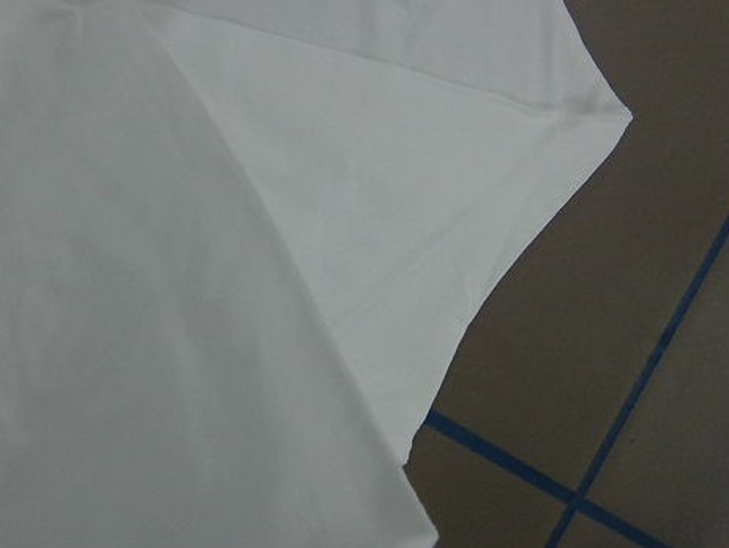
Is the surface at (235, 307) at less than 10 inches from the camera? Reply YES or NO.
YES
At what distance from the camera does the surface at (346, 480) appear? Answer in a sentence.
From the viewpoint of this photo, the surface at (346, 480) is 7.2 inches away.
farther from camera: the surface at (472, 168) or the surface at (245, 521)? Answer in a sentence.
Ranking the surface at (472, 168) and the surface at (245, 521) by depth, the farther comes out as the surface at (472, 168).
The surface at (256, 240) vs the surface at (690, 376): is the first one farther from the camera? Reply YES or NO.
NO
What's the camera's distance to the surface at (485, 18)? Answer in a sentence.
Relative to the camera, the surface at (485, 18) sits at a depth of 15.6 inches.
